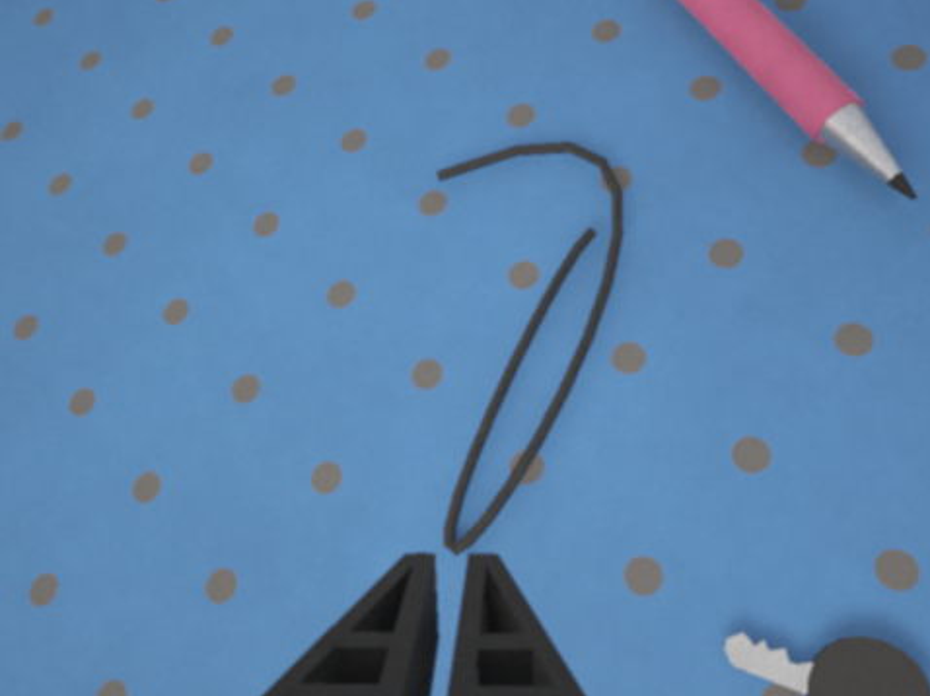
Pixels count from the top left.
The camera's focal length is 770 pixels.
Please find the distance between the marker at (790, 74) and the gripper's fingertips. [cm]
18.6 cm away.
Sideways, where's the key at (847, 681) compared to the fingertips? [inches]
3.3 in to the right, roughly.
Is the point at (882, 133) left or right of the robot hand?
From what I can see, right.
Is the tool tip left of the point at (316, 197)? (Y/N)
N.
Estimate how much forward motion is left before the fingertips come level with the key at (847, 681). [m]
Still 0.057 m.
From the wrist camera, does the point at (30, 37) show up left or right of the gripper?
Left!
